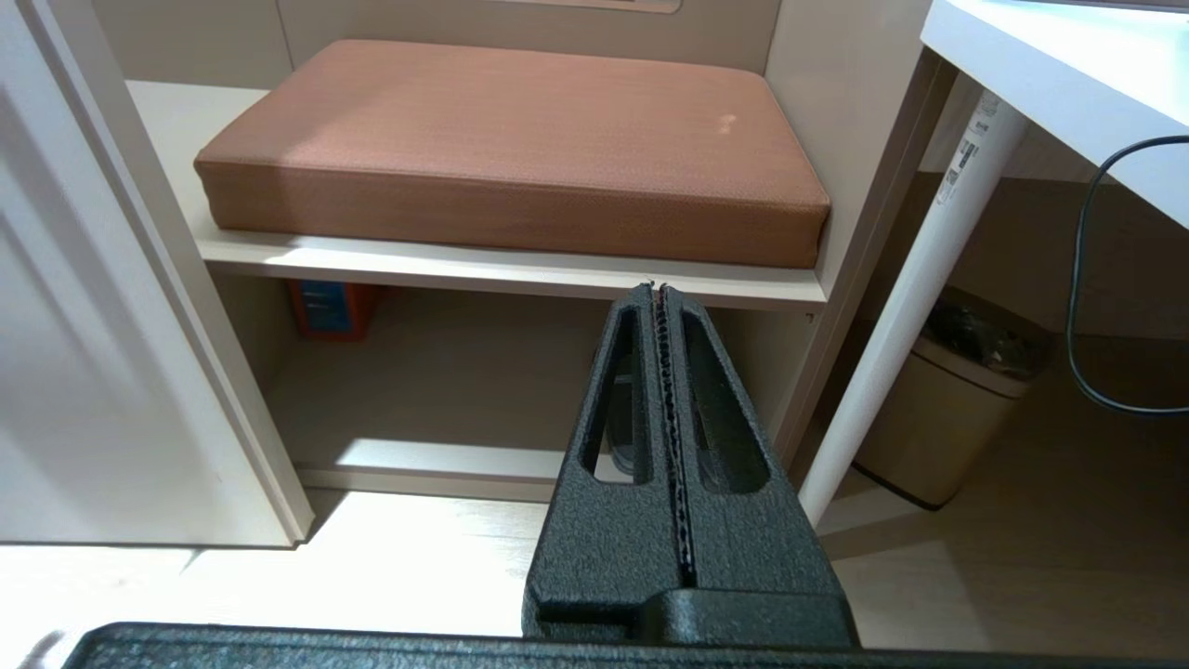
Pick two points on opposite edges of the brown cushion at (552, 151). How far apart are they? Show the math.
Actual size ~ 66.0 cm
Endpoints: (224, 129), (813, 170)
Size in the image = sqrt((813 - 224)**2 + (170 - 129)**2) = 590 px
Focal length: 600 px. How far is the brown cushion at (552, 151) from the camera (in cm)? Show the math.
Depth = focal length * actual size / size in the image = 600 * 66.0 / 590 = 67.1 cm
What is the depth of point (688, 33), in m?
0.931
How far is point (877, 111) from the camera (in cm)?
55.0
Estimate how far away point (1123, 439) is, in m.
1.077
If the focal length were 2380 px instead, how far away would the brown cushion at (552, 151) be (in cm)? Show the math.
Depth = focal length * actual size / size in the image = 2380 * 66.0 / 590 = 266.2 cm
